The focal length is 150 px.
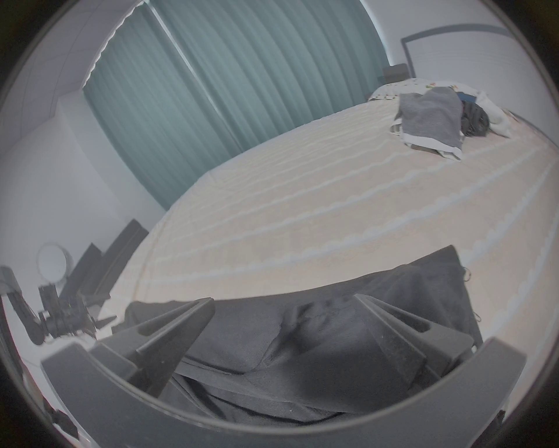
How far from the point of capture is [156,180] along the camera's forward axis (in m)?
1.70

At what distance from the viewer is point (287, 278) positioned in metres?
0.18

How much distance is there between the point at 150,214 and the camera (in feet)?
5.96

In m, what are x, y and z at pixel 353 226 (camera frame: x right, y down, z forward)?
(0.099, 0.003, 0.190)

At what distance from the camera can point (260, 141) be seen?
54.79 inches

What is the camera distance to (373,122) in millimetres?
444

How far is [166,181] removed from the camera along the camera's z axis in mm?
1733

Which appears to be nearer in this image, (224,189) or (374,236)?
(374,236)

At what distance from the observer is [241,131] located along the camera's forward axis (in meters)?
1.33

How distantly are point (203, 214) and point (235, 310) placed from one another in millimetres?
399

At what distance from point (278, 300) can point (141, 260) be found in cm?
67.3

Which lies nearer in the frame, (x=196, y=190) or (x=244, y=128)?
(x=196, y=190)

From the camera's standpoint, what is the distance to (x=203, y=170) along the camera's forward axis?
5.345 feet

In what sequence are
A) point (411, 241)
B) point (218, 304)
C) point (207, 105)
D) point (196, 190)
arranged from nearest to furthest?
point (411, 241) → point (218, 304) → point (196, 190) → point (207, 105)

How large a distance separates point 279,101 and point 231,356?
5.251 feet

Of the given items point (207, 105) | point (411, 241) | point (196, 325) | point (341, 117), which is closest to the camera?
point (196, 325)

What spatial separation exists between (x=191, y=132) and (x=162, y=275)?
162.7 centimetres

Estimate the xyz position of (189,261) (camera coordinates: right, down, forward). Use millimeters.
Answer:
(-207, 85, 311)

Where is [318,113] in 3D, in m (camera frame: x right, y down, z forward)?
(0.368, -1.025, 1.181)

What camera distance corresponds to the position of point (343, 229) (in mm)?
194

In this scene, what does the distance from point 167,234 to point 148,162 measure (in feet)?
5.85

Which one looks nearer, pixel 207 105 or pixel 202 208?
pixel 202 208

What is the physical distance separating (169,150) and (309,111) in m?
1.63
